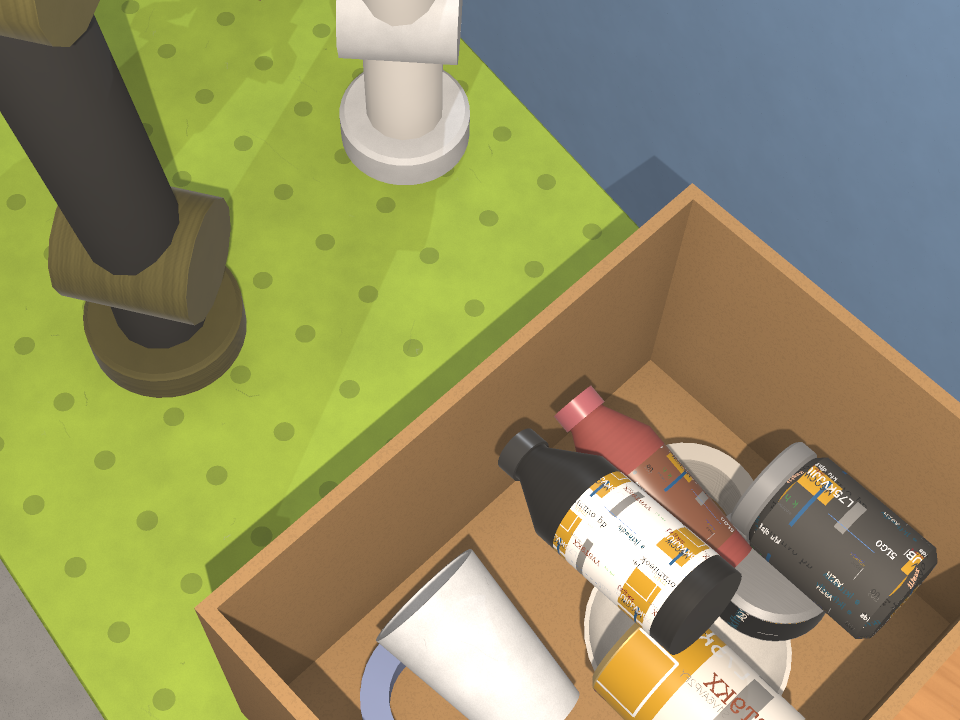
From where the picture was taken, the cup located at (477,648) is about 92.3 centimeters away.
The camera sees the bottle located at (622,540) at a depth of 84.6 centimeters.
From the camera's viewpoint, the closer of point (180,418) and the jar located at (833,540) is the jar located at (833,540).
The direct distance between the bottle located at (622,540) and point (736,693) works out to 11.2 centimeters.
A string stretched from the cup located at (477,648) to the jar located at (833,540) would measure 22.2 centimeters.
In camera coordinates, point (736,693) has a depth of 86.3 centimeters.
Point (285,294) sits 116.3 centimeters from the camera.
